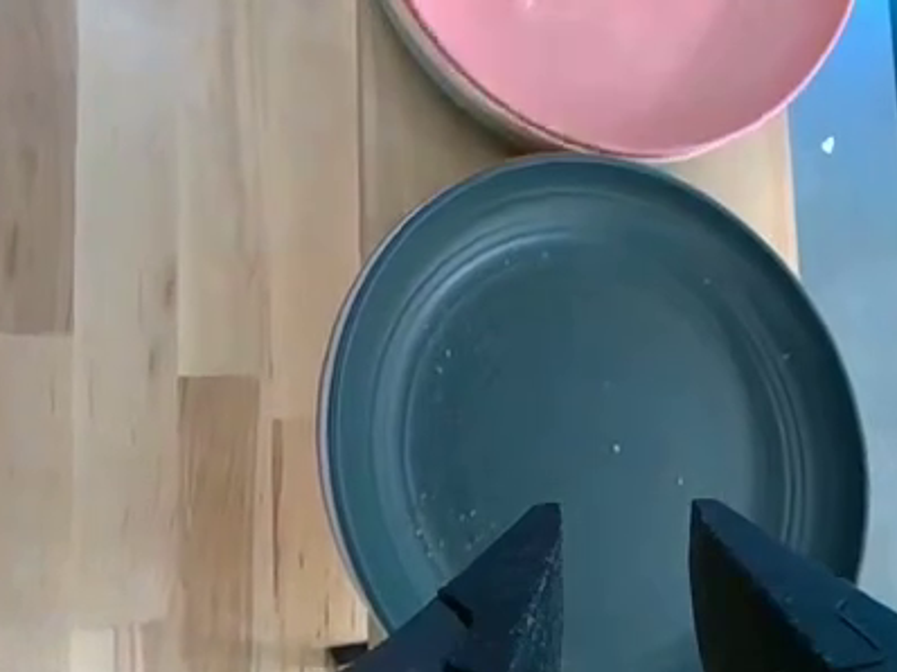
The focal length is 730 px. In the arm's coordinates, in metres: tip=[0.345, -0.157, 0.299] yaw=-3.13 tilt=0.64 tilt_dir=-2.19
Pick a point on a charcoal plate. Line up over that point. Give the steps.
Charcoal plate: at (600, 429)
Where the gripper would land: (438, 522)
Error right in the picture ≈ 0.058 m
Error up in the picture ≈ 0.030 m
Picture right, in the arm's axes = (cos(yaw), sin(yaw)) = (cos(-3.13), sin(-3.13)) = (-1.000, -0.012)
Picture up, in the arm's axes = (-sin(yaw), cos(yaw)) = (0.012, -1.000)
Move = error right · picture right + error up · picture up = 0.058 · (-1.000, -0.012) + 0.030 · (0.012, -1.000) = (-0.058, -0.031) m
New position = tip + move = (0.345, -0.157) + (-0.058, -0.031) = (0.287, -0.188) m
Length of the move = √((-0.058)² + (-0.031)²) = 0.066 m
Lined up to begin with (within 0.02 m)? 0.066 ≥ 0.02, so no
